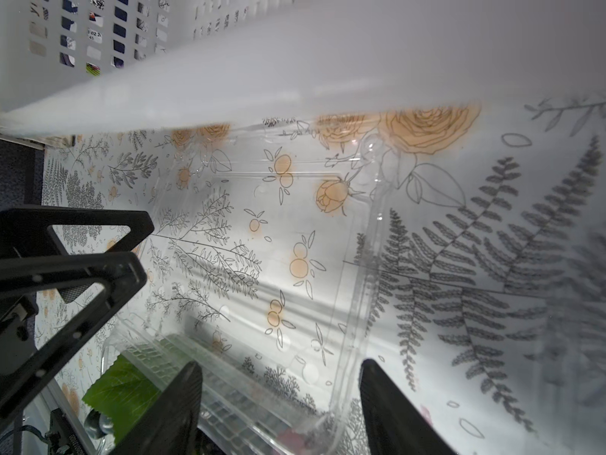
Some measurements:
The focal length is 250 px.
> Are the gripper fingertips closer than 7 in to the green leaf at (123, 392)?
yes
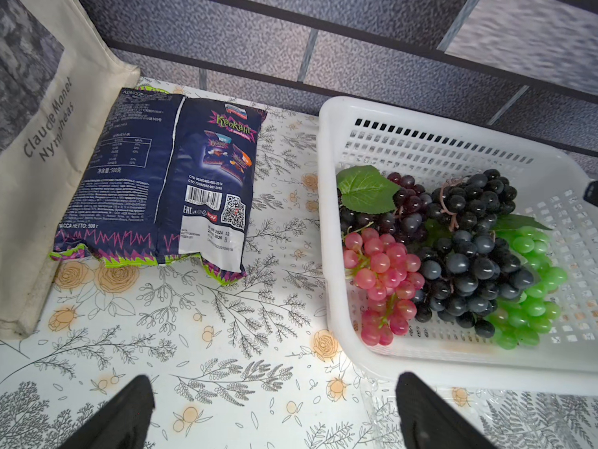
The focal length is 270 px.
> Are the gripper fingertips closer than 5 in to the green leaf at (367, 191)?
no
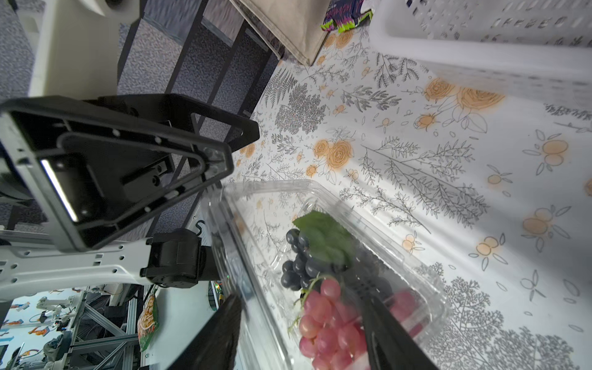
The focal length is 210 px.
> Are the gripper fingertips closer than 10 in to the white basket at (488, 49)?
yes
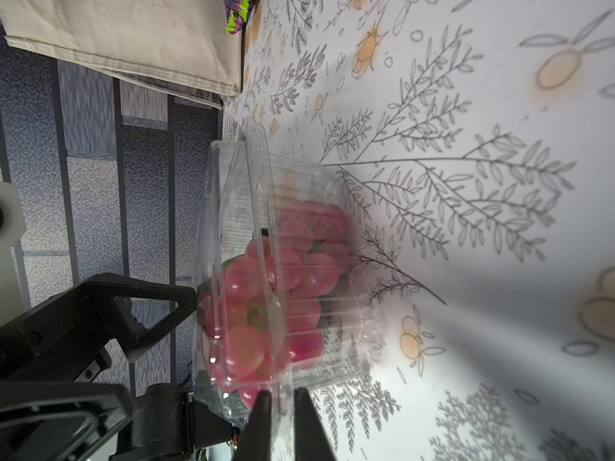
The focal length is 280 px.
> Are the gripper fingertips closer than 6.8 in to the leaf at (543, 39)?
yes
